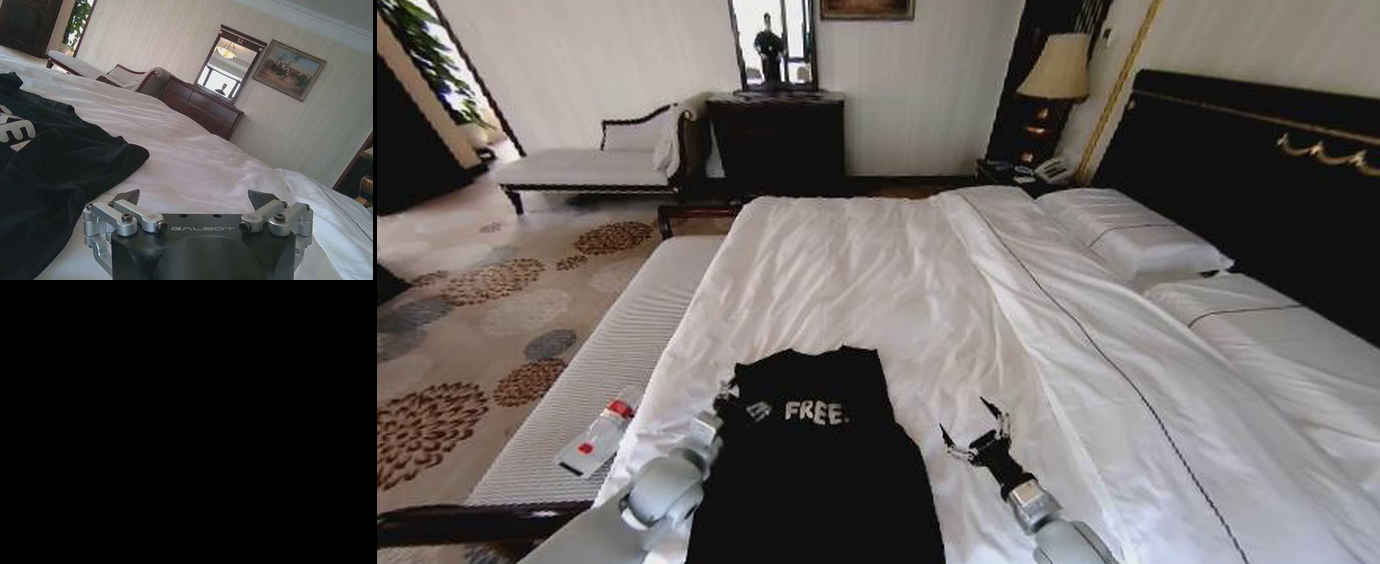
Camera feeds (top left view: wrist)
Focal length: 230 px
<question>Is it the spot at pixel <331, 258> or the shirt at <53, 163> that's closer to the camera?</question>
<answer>the shirt at <53, 163></answer>
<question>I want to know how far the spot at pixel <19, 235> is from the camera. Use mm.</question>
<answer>approximately 228 millimeters</answer>
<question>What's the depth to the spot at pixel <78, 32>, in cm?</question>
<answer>approximately 508.2 centimeters</answer>
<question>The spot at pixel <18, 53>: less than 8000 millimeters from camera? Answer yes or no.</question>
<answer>yes</answer>
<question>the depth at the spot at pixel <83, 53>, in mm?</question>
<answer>approximately 4214 millimeters</answer>
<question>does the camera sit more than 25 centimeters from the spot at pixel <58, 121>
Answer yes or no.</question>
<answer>yes</answer>
